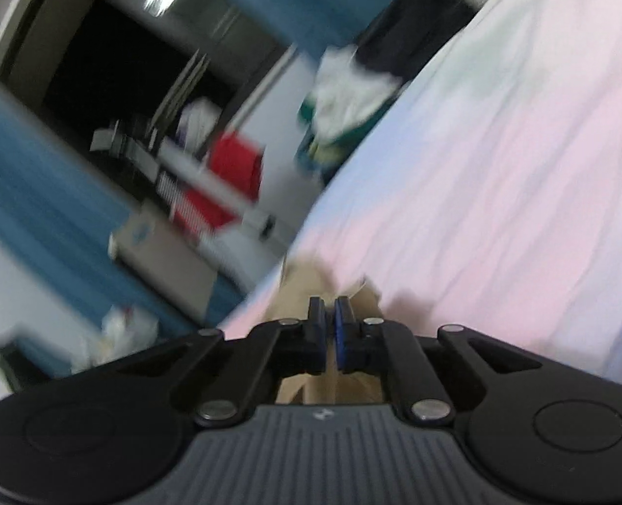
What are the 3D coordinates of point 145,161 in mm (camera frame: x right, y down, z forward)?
(-522, -278, 1036)

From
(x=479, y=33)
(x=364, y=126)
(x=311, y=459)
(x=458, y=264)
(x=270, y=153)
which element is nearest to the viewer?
(x=311, y=459)

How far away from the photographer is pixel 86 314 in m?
1.838

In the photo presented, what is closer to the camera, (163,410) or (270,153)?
(163,410)

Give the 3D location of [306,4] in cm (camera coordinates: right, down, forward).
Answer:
(-2.7, -96.4, 118.1)

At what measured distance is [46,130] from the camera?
5.015 feet

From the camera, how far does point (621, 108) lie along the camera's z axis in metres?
0.149

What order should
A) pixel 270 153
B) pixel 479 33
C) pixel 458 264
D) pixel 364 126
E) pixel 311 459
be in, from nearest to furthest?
pixel 311 459
pixel 458 264
pixel 479 33
pixel 364 126
pixel 270 153

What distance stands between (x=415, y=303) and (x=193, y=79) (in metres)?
1.828

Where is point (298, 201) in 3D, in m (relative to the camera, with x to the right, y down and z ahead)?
(-0.057, -0.227, 1.622)

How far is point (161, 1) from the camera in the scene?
1.296 m

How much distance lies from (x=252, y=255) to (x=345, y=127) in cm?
84.3

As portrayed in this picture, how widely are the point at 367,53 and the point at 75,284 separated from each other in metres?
1.894

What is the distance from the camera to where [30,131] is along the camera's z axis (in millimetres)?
1401

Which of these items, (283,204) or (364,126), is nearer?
(364,126)

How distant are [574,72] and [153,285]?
102.9 cm

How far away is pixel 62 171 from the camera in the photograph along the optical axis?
1485mm

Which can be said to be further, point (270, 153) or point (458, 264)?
point (270, 153)

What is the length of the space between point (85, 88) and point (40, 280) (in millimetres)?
1146

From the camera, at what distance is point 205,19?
4.494 ft

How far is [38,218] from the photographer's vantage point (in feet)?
5.207

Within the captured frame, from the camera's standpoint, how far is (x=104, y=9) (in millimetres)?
1323

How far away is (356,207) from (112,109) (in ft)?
5.890
